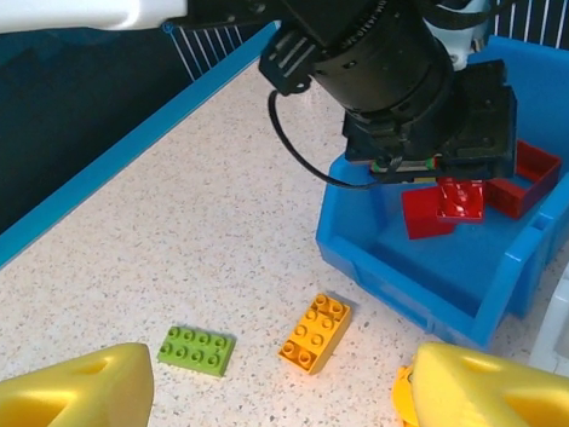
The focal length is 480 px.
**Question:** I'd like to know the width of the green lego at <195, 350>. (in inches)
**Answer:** Looks like 1.2 in.

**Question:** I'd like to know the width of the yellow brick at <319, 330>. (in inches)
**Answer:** Looks like 1.3 in.

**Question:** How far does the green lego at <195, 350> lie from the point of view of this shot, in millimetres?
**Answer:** Roughly 408 mm.

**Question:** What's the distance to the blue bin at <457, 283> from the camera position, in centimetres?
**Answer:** Approximately 39.1 cm.

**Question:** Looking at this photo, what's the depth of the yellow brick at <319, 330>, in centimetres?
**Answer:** The depth is 37.9 cm.

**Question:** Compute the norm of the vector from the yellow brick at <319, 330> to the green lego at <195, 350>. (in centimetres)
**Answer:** Best guess: 11.1 cm.

